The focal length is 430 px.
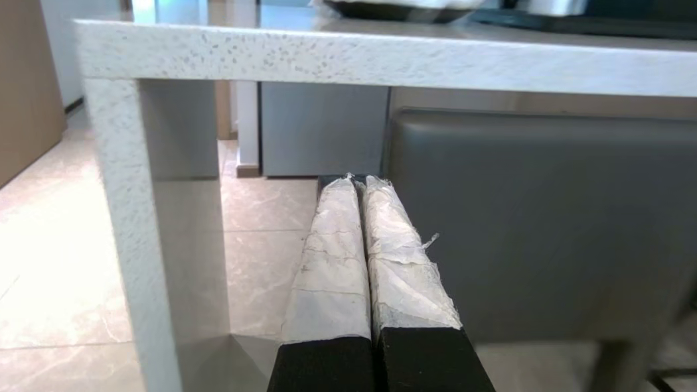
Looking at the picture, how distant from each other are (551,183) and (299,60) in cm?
25.9

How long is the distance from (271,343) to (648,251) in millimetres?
959

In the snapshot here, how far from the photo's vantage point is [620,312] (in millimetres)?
507

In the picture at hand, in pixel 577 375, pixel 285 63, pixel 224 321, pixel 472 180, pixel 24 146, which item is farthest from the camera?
pixel 24 146

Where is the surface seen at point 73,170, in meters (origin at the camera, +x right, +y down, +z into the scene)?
(-1.453, -0.135, 2.164)

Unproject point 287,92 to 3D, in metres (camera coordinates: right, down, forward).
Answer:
(-0.293, -0.492, 2.049)

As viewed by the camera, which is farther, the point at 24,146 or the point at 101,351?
the point at 24,146

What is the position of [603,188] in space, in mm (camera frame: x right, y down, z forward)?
(245, -7, 430)

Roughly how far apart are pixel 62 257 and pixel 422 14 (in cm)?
152.1

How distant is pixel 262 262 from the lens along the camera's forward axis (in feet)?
5.091

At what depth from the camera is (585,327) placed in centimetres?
50.7

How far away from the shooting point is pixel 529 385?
3.773 ft

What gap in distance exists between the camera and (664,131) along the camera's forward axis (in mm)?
423

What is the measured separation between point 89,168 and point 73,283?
108.3cm

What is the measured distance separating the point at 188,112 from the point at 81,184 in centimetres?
188.2

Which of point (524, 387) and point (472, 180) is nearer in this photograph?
point (472, 180)

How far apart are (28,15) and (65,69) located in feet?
3.769

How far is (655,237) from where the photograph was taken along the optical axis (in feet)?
1.541

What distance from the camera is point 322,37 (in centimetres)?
32.5

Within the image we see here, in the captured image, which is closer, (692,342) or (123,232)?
(123,232)

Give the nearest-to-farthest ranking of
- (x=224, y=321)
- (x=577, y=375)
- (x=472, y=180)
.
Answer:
(x=472, y=180) < (x=224, y=321) < (x=577, y=375)

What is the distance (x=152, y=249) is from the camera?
36.7 centimetres

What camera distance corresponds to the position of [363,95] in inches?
83.66
